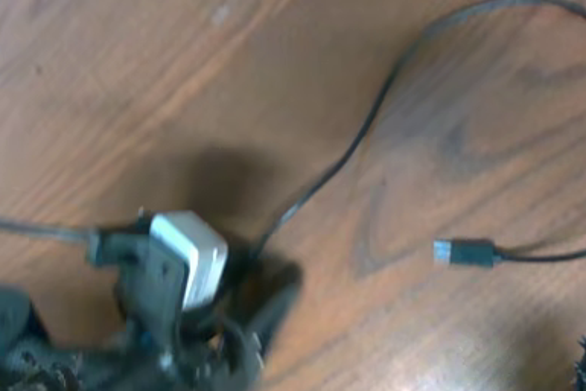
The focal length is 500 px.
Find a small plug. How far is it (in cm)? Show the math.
Pixel: (454, 251)
Opposite edges: (434, 253), (498, 253)
Apparent size = 498 − 434 = 64 px
True size ≈ 4.1 cm
Distance = focal length × true size / apparent size = 500 × 4.1 / 64 = 32.0 cm
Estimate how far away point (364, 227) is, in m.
0.362
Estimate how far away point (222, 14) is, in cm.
43.9
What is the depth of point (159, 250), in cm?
25.6
